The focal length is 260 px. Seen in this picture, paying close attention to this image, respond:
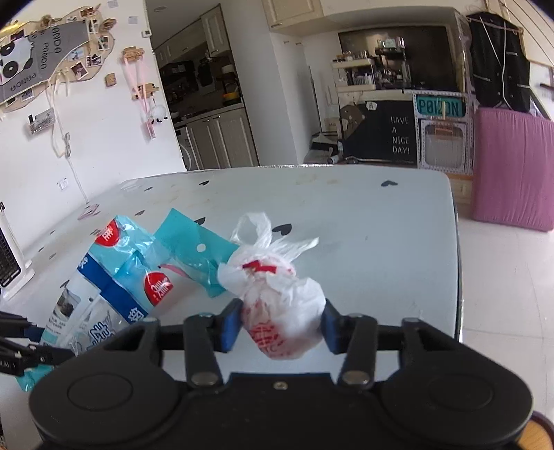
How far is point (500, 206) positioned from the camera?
1.257 meters

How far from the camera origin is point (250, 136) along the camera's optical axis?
7.620ft

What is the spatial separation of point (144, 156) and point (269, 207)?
41.57 inches

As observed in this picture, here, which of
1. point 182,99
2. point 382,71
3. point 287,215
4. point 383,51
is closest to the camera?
point 287,215

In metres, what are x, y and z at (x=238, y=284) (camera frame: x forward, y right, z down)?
(0.144, -0.026, 0.025)

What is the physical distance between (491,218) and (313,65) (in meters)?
2.021

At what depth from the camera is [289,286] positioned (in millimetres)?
120

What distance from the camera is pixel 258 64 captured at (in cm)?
182.7

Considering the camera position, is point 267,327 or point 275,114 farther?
point 275,114

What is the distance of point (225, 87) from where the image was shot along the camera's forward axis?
2.259 metres

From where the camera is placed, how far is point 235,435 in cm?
4.2

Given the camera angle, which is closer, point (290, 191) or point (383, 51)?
point (290, 191)

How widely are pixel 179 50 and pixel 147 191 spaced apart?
8.513ft

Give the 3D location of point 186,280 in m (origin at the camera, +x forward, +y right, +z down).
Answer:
(0.272, -0.108, 0.046)

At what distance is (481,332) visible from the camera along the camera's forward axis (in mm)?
812

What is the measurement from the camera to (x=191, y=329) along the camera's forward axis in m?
0.082

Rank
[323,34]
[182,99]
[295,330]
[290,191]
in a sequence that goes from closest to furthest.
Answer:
1. [295,330]
2. [290,191]
3. [323,34]
4. [182,99]

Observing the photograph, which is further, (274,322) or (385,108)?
(385,108)

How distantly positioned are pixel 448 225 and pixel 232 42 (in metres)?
2.411

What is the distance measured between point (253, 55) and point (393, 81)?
117.9 cm

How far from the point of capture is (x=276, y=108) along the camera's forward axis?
200.6cm

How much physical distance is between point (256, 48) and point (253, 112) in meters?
0.616

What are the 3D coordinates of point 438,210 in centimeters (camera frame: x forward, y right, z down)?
(29.0, 20.0, -3.8)
